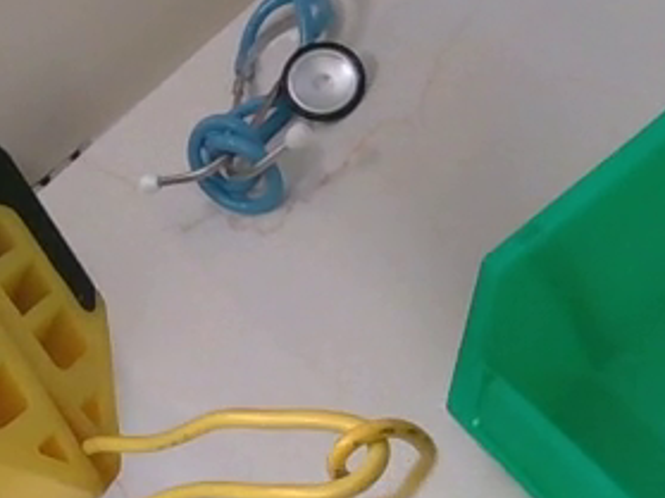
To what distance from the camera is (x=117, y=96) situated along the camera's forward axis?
28.72 inches

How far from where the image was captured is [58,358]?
7.17 inches

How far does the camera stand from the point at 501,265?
0.31 m

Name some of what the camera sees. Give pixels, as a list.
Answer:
- knot (363,453)

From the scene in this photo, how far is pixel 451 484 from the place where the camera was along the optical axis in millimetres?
360

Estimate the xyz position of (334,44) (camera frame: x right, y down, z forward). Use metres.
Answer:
(0.000, -0.112, 0.538)

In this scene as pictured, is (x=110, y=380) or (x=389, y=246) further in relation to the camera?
(x=389, y=246)

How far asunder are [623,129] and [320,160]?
0.516 ft

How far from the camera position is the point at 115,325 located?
51.8 cm

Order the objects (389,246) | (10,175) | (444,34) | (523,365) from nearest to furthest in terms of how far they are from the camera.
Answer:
(10,175), (523,365), (389,246), (444,34)

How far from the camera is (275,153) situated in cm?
47.7

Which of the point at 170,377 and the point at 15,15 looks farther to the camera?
the point at 15,15

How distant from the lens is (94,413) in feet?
0.58

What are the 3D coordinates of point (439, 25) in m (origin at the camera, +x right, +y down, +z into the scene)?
(0.056, -0.120, 0.538)

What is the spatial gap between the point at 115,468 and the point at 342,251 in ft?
0.98

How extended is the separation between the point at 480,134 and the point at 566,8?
0.08 metres

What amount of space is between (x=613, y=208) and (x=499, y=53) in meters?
0.20

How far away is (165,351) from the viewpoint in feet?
1.59
